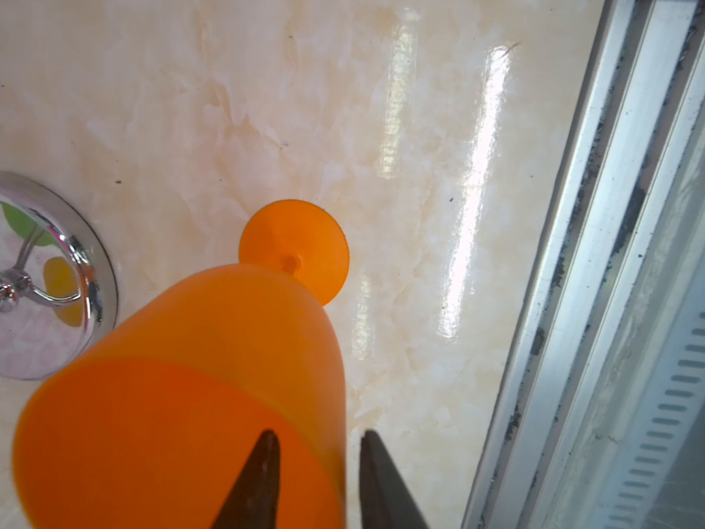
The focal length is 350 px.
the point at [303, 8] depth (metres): 0.189
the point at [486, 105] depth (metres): 0.207
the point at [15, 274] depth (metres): 0.218
